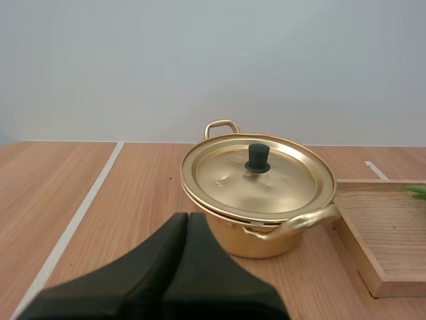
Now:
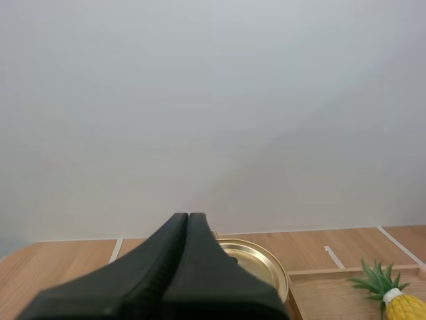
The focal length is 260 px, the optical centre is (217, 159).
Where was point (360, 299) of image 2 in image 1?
[417, 213]
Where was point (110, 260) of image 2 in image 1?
[107, 160]
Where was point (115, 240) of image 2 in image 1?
[115, 143]
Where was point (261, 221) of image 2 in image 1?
[290, 129]
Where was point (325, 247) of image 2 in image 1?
[366, 162]
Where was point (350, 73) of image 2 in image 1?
out of view
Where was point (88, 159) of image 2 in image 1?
[75, 30]
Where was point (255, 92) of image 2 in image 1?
out of view
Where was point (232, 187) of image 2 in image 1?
[258, 81]
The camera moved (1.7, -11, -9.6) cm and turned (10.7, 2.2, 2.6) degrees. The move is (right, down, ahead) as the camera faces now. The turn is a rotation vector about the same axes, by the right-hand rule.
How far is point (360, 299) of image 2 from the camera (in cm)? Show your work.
Match in image 1: (417, 213)
Lens distortion: small
Corrected for the turn = (417, 213) rotated by (-10.7, -2.2, -2.6) degrees = (415, 254)
Shift in x = 415 - 360 = 55 px
Pixels from centre = 415 - 217 = 198 px
Depth = (focal length * move right - pixels from centre * move ahead) / shift = (260 * 1.7 - 198 * (-9.6)) / 55 = (442 - (-1900.8)) / 55 = 2342.8 / 55 = 42.6 cm
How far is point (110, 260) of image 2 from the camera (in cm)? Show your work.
Match in image 1: (107, 160)
Lens distortion: small
Corrected for the turn = (107, 160) rotated by (-10.7, -2.2, -2.6) degrees = (94, 215)
Shift in y = 215 - 260 = -45 px
Pixels from centre = 215 - 159 = 56 px
Depth = (focal length * move down - pixels from centre * move ahead) / shift = (260 * (-11) - 56 * (-9.6)) / (-45) = (-2860 - (-537.6)) / (-45) = -2322.4 / (-45) = 51.6 cm
